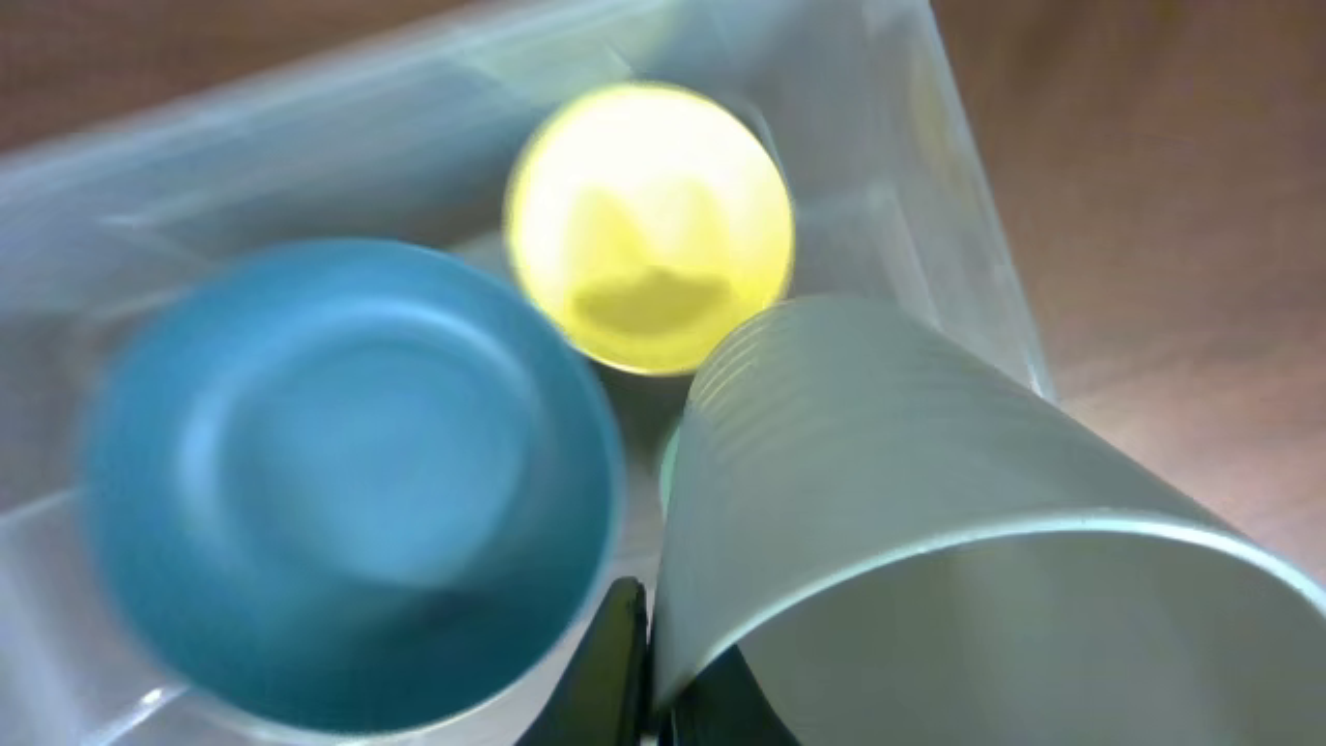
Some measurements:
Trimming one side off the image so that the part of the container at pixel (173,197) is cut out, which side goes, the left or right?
Left

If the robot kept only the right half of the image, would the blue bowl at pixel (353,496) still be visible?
No

